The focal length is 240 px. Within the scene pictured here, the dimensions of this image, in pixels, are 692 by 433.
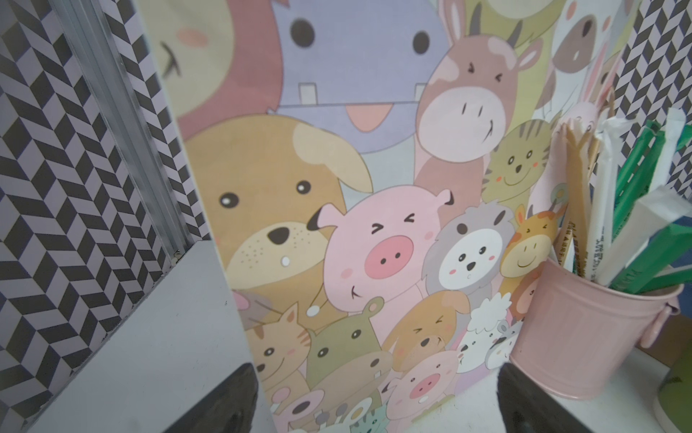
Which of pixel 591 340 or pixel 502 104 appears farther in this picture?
pixel 591 340

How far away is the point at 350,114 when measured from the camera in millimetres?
80

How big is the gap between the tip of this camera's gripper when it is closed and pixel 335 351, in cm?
3.6

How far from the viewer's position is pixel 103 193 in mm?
327

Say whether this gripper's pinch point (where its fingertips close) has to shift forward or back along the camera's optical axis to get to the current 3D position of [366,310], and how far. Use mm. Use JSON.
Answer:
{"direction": "forward", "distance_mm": 30}

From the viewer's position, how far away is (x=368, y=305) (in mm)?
124

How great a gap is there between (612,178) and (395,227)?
0.440 feet

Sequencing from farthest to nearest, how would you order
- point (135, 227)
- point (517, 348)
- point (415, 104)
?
1. point (135, 227)
2. point (517, 348)
3. point (415, 104)

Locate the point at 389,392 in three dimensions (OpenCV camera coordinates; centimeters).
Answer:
(1.5, 10.0, 16.2)

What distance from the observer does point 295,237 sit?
90mm

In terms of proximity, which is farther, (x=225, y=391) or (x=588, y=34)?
(x=588, y=34)

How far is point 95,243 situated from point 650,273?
57.2cm

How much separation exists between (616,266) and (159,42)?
24.0 cm

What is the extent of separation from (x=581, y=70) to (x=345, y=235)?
0.459ft

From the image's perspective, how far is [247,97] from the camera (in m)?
0.064

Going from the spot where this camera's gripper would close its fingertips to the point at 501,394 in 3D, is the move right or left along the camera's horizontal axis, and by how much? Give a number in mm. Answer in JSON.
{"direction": "right", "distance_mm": 48}

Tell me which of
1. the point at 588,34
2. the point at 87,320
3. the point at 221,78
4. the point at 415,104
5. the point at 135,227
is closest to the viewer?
the point at 221,78

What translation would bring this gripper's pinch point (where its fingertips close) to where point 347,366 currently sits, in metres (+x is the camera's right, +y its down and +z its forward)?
(-0.011, 0.019, 0.039)

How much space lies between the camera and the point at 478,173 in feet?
0.393

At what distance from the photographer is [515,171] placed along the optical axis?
0.132 meters

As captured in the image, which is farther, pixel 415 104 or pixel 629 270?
pixel 629 270

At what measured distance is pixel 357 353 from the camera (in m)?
0.135

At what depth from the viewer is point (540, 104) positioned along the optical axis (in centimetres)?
11.8

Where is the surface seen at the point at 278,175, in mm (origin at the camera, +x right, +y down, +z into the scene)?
(-28, -17, 77)

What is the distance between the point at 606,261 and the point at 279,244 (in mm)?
207

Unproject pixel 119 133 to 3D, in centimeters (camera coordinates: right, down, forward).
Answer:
(-35.0, -13.1, 34.2)

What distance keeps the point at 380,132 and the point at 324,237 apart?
43mm
